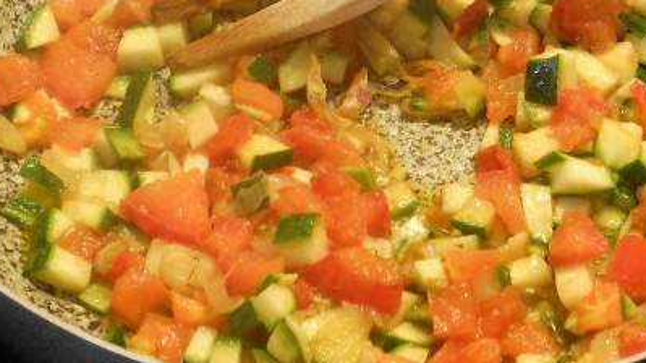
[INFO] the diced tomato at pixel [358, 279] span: 3 cm
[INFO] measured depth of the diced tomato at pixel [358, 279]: 54 cm
